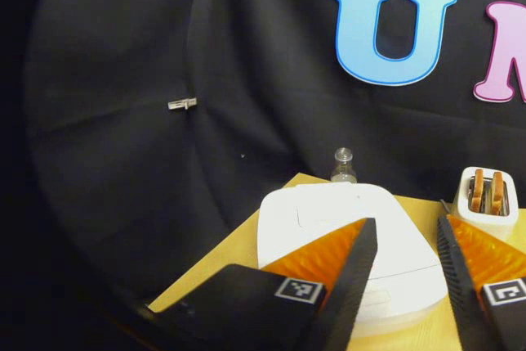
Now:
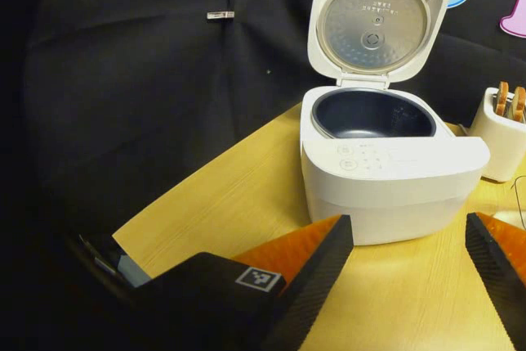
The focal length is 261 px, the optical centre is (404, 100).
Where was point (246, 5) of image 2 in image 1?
[207, 90]
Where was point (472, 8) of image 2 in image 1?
[441, 77]
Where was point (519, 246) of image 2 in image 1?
on the gripper
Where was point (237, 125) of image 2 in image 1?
[222, 207]
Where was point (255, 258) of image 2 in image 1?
on the gripper
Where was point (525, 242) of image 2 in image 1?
on the gripper
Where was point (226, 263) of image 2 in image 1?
on the gripper
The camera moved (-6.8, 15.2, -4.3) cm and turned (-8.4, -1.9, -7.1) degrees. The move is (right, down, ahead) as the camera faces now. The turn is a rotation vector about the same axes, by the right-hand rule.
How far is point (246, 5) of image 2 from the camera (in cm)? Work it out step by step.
Same point in image 1: (207, 90)
Lens distortion: too large to triangulate
Depth by eye ≈ 74.2 cm
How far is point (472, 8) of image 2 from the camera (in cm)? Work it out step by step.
Same point in image 1: (441, 77)
Lens distortion: too large to triangulate
Depth by eye ≈ 70.8 cm
